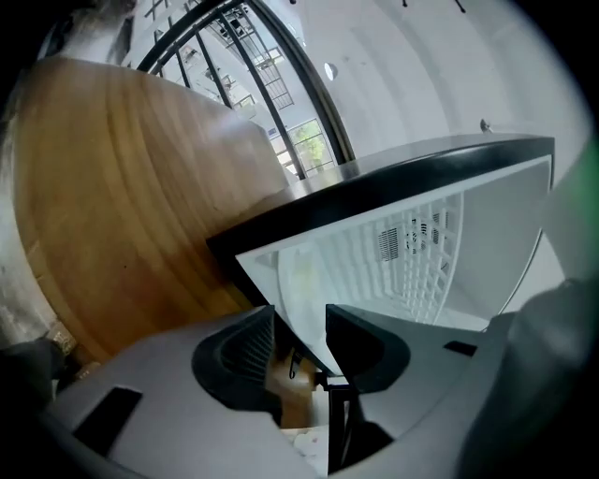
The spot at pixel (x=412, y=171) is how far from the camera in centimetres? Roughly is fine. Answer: I'd say 7 centimetres.
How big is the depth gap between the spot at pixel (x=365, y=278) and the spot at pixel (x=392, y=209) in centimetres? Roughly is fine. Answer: By about 32 centimetres.
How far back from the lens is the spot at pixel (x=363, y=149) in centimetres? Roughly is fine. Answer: Roughly 57 centimetres.
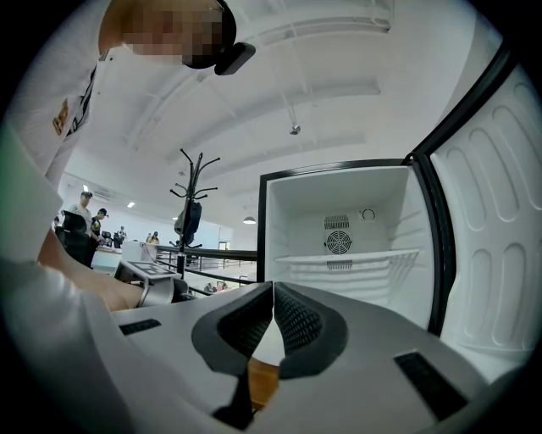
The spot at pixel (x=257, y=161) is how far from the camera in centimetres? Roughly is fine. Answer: I'd say 441 centimetres.
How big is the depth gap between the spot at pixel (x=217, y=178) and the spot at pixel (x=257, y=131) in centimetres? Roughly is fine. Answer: By about 188 centimetres.
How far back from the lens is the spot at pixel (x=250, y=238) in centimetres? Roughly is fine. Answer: Roughly 636 centimetres.
